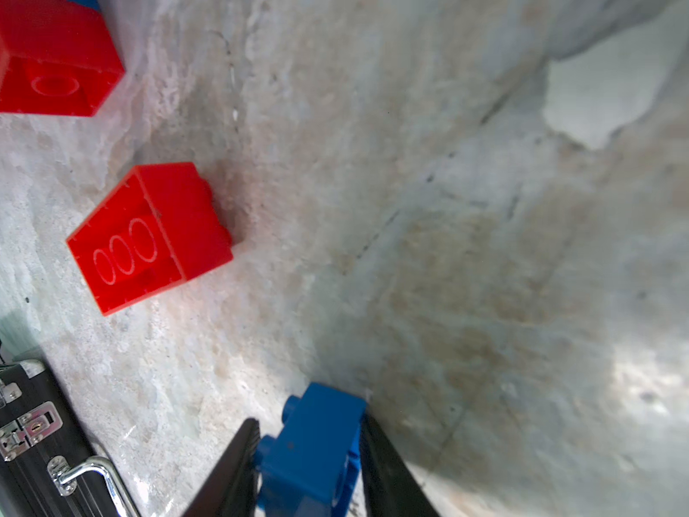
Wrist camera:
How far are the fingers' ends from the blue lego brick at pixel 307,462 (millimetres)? 18 mm
